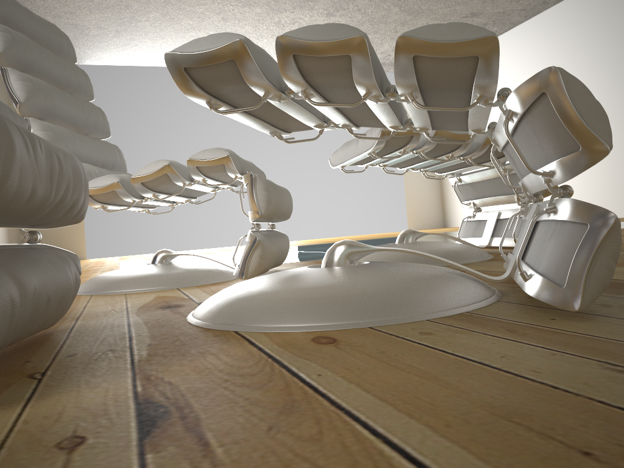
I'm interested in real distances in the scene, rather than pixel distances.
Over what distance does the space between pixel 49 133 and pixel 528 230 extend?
136cm

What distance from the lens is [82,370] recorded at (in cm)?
59

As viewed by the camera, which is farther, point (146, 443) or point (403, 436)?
point (146, 443)

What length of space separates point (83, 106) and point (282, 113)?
1144 mm

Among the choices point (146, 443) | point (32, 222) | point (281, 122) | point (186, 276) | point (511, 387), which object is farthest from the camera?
point (186, 276)

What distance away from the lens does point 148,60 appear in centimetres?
686

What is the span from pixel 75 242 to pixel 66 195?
6457mm

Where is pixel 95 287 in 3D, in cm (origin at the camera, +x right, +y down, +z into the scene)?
(-62, 20, 156)

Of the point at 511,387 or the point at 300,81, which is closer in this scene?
the point at 511,387

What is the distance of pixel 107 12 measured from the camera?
17.6ft

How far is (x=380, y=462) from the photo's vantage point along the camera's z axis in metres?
0.30

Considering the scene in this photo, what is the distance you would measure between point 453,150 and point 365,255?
80 cm

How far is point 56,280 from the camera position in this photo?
0.76m

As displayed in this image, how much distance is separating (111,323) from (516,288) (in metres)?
0.71

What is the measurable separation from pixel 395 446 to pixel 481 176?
5.44 ft

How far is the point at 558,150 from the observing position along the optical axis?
2.19ft

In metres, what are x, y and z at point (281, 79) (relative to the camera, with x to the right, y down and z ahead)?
(-0.05, -0.22, 0.87)

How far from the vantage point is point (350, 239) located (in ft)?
19.6

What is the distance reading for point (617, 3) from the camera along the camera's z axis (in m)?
5.39

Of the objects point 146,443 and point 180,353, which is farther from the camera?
point 180,353

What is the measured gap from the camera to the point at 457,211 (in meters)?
8.15

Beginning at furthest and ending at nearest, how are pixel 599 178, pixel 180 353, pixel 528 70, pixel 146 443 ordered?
pixel 528 70 > pixel 599 178 > pixel 180 353 > pixel 146 443

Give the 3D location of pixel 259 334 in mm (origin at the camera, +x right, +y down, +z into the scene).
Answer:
(-69, 155, 715)
